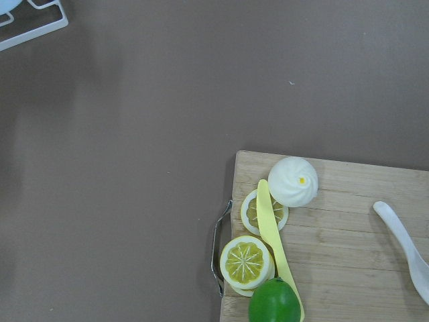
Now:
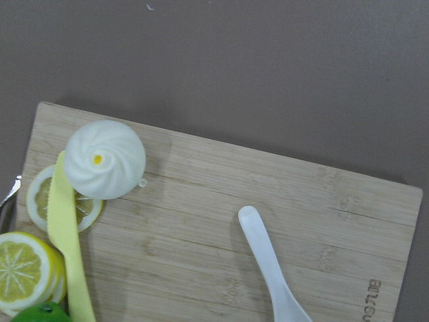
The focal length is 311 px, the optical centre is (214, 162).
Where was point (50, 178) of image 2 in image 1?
[254, 198]
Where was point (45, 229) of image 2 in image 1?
[256, 233]
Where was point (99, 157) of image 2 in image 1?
[302, 179]
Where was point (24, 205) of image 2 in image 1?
[238, 219]
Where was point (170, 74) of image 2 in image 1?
[310, 124]
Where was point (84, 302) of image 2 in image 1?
[289, 278]
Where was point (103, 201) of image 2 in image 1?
[289, 210]
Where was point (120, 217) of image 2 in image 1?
[300, 219]
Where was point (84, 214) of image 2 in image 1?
[279, 219]
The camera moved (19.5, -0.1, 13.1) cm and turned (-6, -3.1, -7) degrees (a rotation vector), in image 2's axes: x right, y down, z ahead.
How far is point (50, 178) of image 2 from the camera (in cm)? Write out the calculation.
Match in image 1: (254, 198)
Lens distortion: small
Without the rotation = (254, 198) rotated by (6, 3.1, 7) degrees = (268, 171)
Parallax in x = 268 − 50 = 218 px
Pixels from centre = 268 − 214 = 54 px
Depth = (focal length × move right − pixels from centre × move ahead) / parallax = (311 × 19.5 − 54 × 13.1) / 218 = (6064.5 − 707.4) / 218 = 5357.1 / 218 = 24.6 cm
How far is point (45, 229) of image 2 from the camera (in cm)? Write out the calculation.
Match in image 1: (256, 233)
Lens distortion: small
Without the rotation = (256, 233) rotated by (6, 3.1, 7) degrees = (265, 205)
Parallax in x = 265 − 45 = 220 px
Pixels from centre = 265 − 214 = 51 px
Depth = (focal length × move right − pixels from centre × move ahead) / parallax = (311 × 19.5 − 51 × 13.1) / 220 = (6064.5 − 668.1) / 220 = 5396.4 / 220 = 24.5 cm
